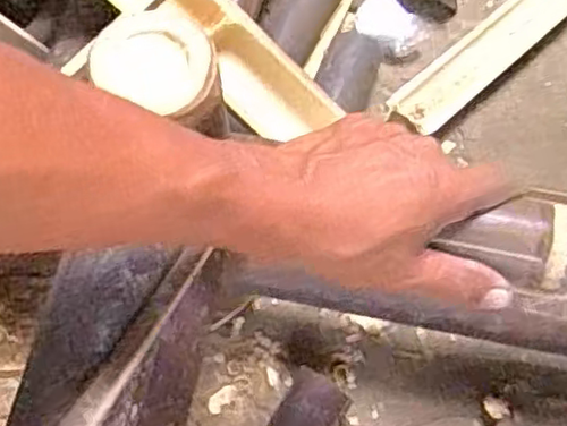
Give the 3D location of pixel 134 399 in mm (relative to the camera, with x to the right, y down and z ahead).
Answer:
(-79, 98, 410)

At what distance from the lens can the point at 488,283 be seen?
409 millimetres

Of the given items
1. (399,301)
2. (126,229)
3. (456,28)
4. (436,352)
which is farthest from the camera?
(456,28)

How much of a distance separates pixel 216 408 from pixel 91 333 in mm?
432

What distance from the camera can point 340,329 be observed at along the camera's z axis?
0.821m

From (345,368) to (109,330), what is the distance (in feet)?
1.479

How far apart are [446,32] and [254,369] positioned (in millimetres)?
467

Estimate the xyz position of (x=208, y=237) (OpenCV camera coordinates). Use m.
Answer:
(-0.035, 0.011, 0.359)

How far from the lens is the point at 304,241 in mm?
374

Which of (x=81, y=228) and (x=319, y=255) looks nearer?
(x=81, y=228)

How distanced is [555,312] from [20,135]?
55.3 cm

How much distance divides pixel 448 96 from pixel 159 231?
2.078 ft

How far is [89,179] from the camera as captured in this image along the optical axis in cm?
29.7

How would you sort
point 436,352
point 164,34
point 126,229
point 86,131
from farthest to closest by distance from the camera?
1. point 436,352
2. point 164,34
3. point 126,229
4. point 86,131

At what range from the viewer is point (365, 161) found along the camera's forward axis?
39.1 centimetres

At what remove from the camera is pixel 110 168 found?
303 mm

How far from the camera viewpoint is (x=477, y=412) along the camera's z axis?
2.598ft

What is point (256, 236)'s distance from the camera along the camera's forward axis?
0.366 metres

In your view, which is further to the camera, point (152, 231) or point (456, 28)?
point (456, 28)

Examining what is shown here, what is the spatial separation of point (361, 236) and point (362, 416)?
18.24 inches

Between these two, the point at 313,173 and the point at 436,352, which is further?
the point at 436,352

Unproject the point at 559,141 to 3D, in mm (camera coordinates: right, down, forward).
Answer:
(324, -84, 890)

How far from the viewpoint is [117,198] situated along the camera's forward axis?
0.309 metres
